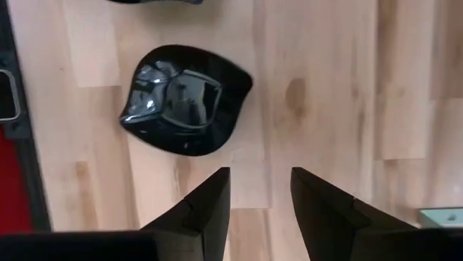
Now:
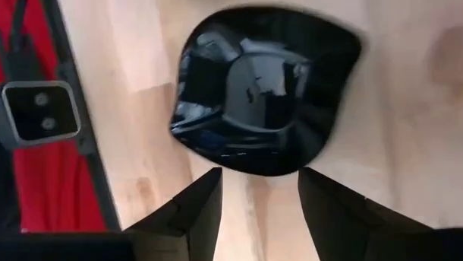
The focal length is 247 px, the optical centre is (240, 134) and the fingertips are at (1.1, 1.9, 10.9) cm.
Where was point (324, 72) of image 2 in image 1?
[229, 93]
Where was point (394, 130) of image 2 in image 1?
[268, 132]
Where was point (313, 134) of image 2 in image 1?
[221, 130]
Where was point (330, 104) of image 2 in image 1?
[234, 113]
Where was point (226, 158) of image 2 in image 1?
[164, 142]
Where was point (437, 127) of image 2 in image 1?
[289, 131]
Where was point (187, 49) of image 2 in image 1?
[144, 67]
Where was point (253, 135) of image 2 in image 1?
[183, 129]
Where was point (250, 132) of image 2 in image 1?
[181, 127]
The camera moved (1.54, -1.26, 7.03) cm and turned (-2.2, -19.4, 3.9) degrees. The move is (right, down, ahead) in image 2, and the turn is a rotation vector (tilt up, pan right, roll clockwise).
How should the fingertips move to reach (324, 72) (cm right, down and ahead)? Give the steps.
Same point in image 1: (229, 93)
Lens distortion: small
Without the rotation = (229, 93) rotated by (2.2, 19.4, -3.9) degrees = (312, 79)
Parallax in x = 312 - 324 = -12 px
Pixels from centre = 312 - 240 = 72 px
Depth = (focal length * move right - pixels from centre * move ahead) / parallax = (247 * 1.54 - 72 * 7.03) / (-12) = (380.38 - 506.16) / (-12) = -125.78 / (-12) = 10.5 cm
Right of the camera = (x - centre x) * depth / focal length = (324 - 240) * 10.5 / 247 = 3.6 cm
Down from the camera = (y - centre y) * depth / focal length = (72 - 134) * 10.5 / 247 = -2.6 cm
Offset = (right, down, depth) - fingertips = (3.6, -2.6, 10.5) - (1.1, 1.9, 10.9) = (2.5, -4.5, -0.4) cm
Between the fingers? no
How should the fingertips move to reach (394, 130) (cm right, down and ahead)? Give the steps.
Same point in image 1: (268, 132)
Lens distortion: small
Without the rotation = (268, 132) rotated by (2.2, 19.4, -3.9) degrees = (359, 117)
Parallax in x = 359 - 394 = -35 px
Pixels from centre = 359 - 240 = 119 px
Depth = (focal length * move right - pixels from centre * move ahead) / parallax = (247 * 1.54 - 119 * 7.03) / (-35) = (380.38 - 836.57) / (-35) = -456.19 / (-35) = 13.0 cm
Right of the camera = (x - centre x) * depth / focal length = (394 - 240) * 13.0 / 247 = 8.1 cm
Down from the camera = (y - centre y) * depth / focal length = (130 - 134) * 13.0 / 247 = -0.2 cm
Offset = (right, down, depth) - fingertips = (8.1, -0.2, 13.0) - (1.1, 1.9, 10.9) = (7.0, -2.1, 2.1) cm
Between the fingers? no
